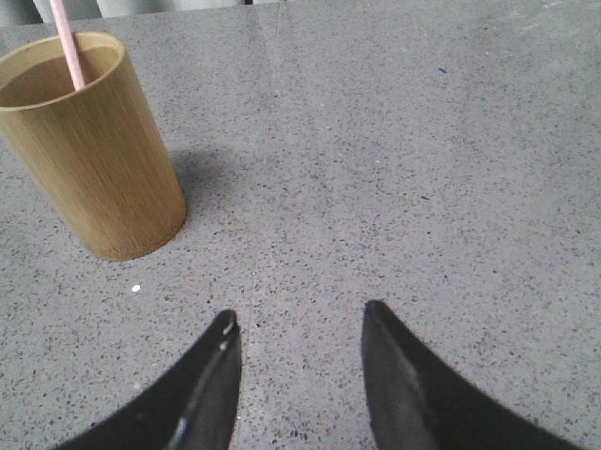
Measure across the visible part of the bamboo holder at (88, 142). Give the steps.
Physical size ≈ 14.5 cm
Opposite edges: (43, 40), (130, 258)
Size in pixels = √((130 - 43)² + (258 - 40)²) = 235 px
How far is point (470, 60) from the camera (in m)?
0.46
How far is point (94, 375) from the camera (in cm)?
26.8
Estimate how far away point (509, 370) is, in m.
0.25
